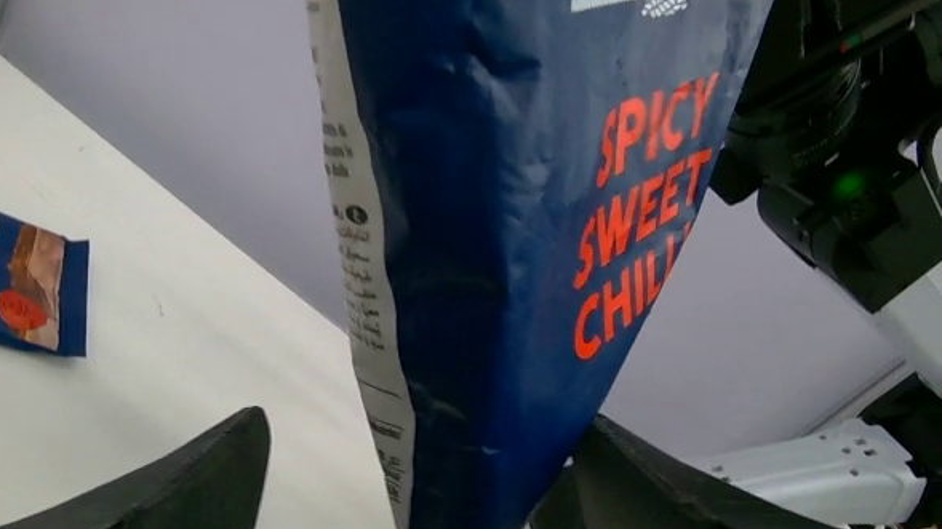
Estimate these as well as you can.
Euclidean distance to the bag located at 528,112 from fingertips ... 8.9 centimeters
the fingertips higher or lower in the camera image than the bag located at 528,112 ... lower
